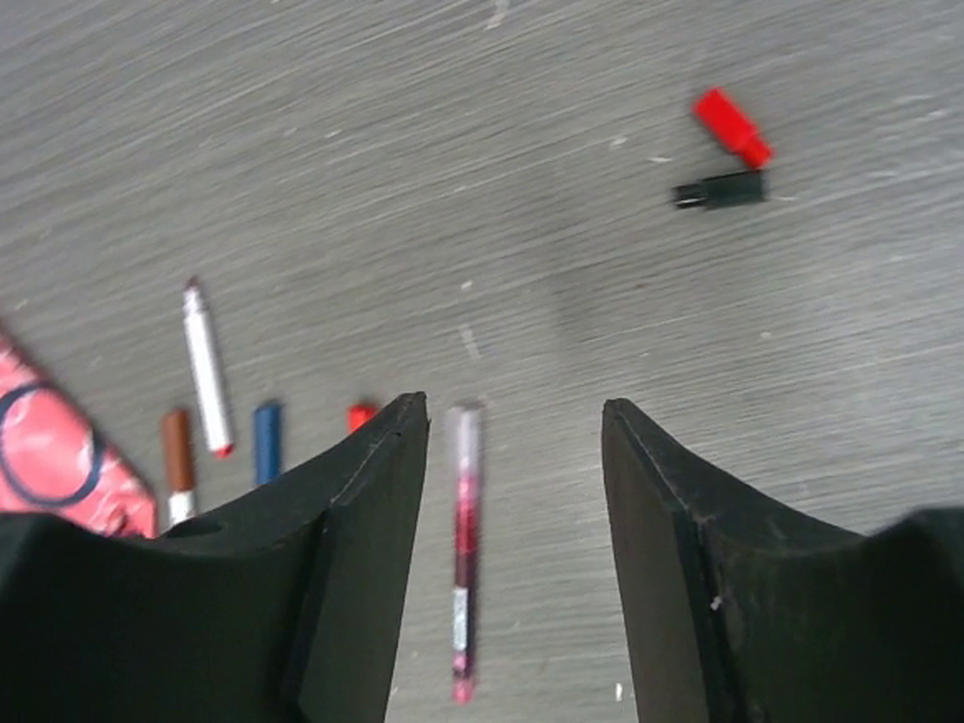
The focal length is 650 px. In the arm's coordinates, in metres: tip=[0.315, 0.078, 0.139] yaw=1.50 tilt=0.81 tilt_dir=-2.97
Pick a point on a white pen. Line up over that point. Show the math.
White pen: at (196, 320)
Spot straight below the gripper: (592, 348)
Error right in the image ≈ -0.190 m
Error up in the image ≈ 0.010 m
Image right, in the arm's axes = (cos(yaw), sin(yaw)) = (cos(1.50), sin(1.50)) = (0.071, 0.997)
Image up, in the arm's axes = (-sin(yaw), cos(yaw)) = (-0.997, 0.071)
Move = error right × image right + error up × image up = -0.190 × (0.071, 0.997) + 0.010 × (-0.997, 0.071) = (-0.023, -0.189) m
New position = tip + move = (0.315, 0.078) + (-0.023, -0.189) = (0.292, -0.111) m
Distance to move = √((-0.023)² + (-0.189)²) = 0.190 m
Lined up already (within 0.02 m)? 0.190 ≥ 0.02, so no
